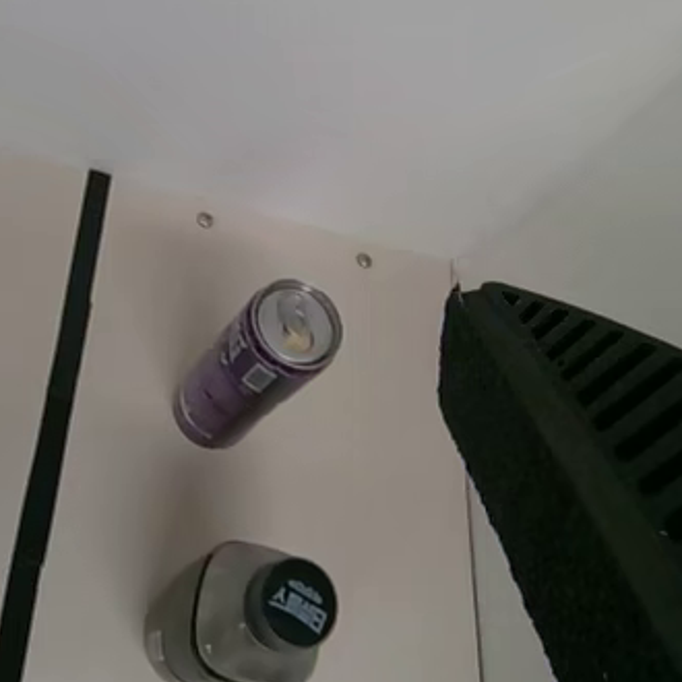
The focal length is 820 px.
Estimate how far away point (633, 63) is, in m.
0.511
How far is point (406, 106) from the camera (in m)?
0.559
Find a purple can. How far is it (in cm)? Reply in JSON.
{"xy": [284, 339], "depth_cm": 44.6}
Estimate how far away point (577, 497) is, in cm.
7.4
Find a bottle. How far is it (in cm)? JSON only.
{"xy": [242, 621], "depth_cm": 37.3}
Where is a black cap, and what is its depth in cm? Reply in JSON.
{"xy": [292, 594], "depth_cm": 36.4}
